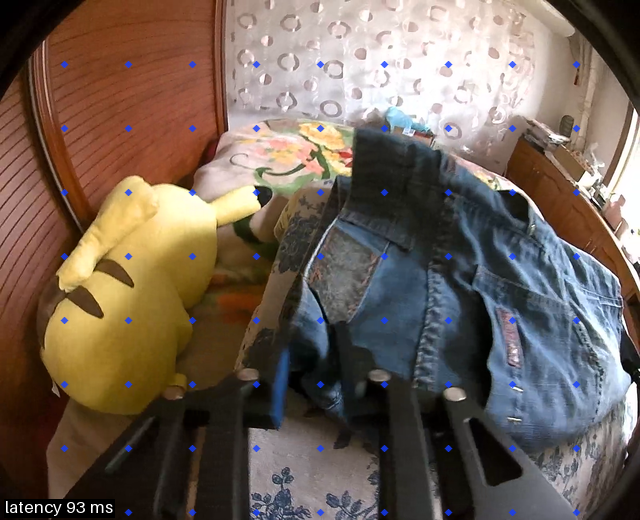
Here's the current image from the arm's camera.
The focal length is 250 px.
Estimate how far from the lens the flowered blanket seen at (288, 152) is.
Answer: Roughly 0.719 m
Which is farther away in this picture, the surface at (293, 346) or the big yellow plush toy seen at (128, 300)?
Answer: The big yellow plush toy seen at (128, 300)
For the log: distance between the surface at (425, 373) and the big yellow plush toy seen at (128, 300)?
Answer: Roughly 0.288 m
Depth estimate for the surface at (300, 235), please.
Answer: Roughly 0.193 m
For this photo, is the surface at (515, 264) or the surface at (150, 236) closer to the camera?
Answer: The surface at (515, 264)
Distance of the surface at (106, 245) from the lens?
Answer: Roughly 0.231 m
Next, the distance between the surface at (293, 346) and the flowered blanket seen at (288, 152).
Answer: Roughly 0.742 m
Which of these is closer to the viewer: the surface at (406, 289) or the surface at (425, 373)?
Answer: The surface at (425, 373)
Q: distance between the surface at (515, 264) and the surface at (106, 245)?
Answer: Roughly 0.424 m
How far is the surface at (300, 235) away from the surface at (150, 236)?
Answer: Roughly 0.216 m
